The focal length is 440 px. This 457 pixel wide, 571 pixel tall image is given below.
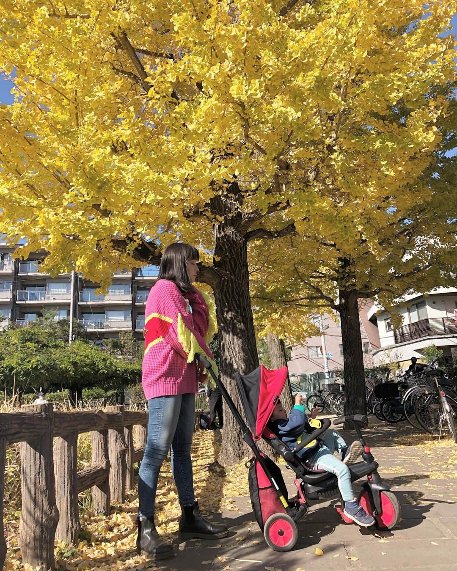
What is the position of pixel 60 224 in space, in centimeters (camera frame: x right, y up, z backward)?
(-166, 61, -433)

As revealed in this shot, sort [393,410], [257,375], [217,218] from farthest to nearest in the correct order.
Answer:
1. [393,410]
2. [217,218]
3. [257,375]

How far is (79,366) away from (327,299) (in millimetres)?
10372

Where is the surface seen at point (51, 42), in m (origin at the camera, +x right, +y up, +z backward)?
(-1.99, 2.73, -4.91)

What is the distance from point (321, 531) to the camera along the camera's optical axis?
3.08 meters

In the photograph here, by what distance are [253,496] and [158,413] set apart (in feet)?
2.82

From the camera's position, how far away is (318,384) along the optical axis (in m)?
25.8

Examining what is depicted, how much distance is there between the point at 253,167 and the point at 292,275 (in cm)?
550

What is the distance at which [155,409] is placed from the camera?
9.50 feet

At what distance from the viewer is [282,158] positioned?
18.2 feet

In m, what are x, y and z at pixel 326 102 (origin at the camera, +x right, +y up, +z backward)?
(1.02, 1.91, -4.56)

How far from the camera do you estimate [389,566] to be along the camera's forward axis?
7.94ft

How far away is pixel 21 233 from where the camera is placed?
4.68 metres

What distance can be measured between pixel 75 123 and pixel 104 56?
1.21 m

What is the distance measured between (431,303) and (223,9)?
32.4 metres

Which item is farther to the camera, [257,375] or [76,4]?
[76,4]

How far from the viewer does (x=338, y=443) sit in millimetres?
3494

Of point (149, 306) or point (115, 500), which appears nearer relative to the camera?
point (149, 306)

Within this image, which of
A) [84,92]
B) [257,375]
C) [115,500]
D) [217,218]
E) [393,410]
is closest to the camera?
[257,375]

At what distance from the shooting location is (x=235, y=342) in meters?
6.28

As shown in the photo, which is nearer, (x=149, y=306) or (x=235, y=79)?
(x=149, y=306)

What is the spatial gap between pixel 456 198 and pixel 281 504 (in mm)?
7999

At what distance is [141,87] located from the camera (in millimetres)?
6465
